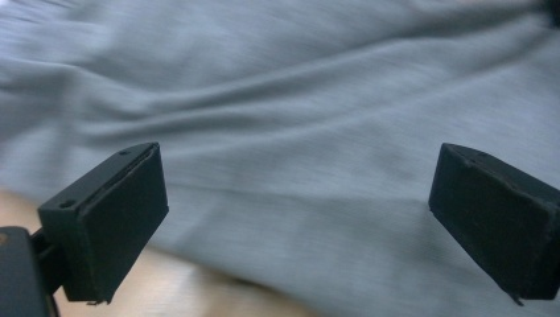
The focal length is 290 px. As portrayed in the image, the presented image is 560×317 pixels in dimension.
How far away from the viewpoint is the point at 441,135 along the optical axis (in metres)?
0.157

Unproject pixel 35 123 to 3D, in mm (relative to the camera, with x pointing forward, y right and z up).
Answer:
(160, -138, 20)

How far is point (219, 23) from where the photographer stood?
0.665ft

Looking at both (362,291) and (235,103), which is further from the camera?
(235,103)

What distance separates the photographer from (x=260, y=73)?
7.10 inches

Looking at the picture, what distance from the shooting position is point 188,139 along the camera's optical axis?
156 millimetres

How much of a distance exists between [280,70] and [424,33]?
0.332 feet

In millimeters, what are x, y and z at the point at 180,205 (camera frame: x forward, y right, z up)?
(136, -47, -22)

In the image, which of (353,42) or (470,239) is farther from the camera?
(353,42)

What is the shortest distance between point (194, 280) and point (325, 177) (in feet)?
0.254

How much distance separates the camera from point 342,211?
0.453 ft

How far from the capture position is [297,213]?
0.450 ft

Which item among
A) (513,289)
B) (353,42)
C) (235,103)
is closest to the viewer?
(513,289)

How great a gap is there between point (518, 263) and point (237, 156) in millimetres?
119

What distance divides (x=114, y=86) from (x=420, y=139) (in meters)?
0.182

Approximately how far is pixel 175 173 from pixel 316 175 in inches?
2.84

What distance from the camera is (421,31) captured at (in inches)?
7.53

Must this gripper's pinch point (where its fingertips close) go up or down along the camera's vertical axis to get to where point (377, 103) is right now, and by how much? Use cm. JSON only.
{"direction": "up", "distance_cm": 3.5}

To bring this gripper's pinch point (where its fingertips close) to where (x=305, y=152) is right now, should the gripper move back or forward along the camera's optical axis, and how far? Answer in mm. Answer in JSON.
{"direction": "forward", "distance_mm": 42}

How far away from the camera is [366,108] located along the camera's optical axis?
6.60 inches

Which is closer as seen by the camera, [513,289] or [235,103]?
[513,289]

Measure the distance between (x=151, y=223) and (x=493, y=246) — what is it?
89 mm

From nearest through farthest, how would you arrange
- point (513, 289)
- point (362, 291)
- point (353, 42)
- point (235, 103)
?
point (513, 289), point (362, 291), point (235, 103), point (353, 42)

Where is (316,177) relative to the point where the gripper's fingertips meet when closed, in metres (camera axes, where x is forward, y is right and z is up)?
(0.035, 0.009, -0.008)

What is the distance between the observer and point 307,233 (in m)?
0.133

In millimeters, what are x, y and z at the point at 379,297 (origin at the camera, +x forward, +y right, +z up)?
(120, 42, -59)

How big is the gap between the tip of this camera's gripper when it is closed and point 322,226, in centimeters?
3.9
